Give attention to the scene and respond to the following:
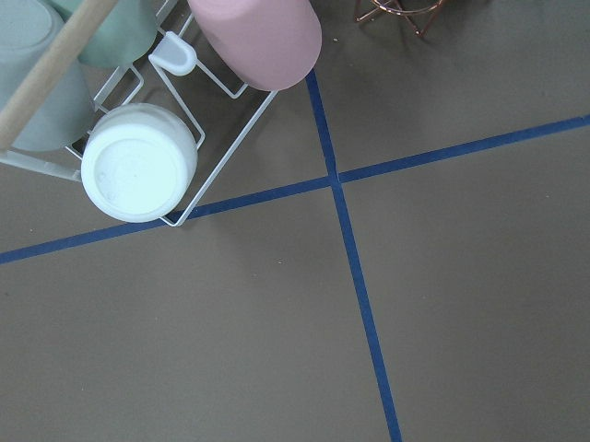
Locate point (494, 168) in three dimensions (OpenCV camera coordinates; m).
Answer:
(0.183, -0.050, 0.395)

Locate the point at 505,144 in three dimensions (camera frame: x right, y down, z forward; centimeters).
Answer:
(19.3, -7.3, 39.4)

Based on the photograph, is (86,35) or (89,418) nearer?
(86,35)

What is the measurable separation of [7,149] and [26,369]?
0.268m

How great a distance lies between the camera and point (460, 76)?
15.58 inches

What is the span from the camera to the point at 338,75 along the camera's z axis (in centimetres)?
39.9

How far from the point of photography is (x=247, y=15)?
0.242 metres

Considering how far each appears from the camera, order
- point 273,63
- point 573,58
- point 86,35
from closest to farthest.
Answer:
point 86,35
point 273,63
point 573,58

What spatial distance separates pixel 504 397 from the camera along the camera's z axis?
39.5 centimetres

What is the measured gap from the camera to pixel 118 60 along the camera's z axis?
0.997 feet

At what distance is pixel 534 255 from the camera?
394 mm

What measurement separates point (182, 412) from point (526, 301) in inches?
13.28

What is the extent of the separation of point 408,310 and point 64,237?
1.089ft

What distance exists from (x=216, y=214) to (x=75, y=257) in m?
0.141

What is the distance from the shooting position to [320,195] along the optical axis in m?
0.400

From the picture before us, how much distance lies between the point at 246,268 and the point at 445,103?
240 mm

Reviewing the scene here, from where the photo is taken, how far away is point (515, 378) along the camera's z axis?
15.53 inches

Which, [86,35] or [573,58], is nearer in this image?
[86,35]

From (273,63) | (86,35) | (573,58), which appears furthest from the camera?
(573,58)

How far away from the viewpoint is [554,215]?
0.393 metres

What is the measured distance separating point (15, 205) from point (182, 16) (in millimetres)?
241

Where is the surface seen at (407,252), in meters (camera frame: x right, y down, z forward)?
(0.103, 0.027, 0.397)

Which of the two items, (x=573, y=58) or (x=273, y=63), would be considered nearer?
(x=273, y=63)
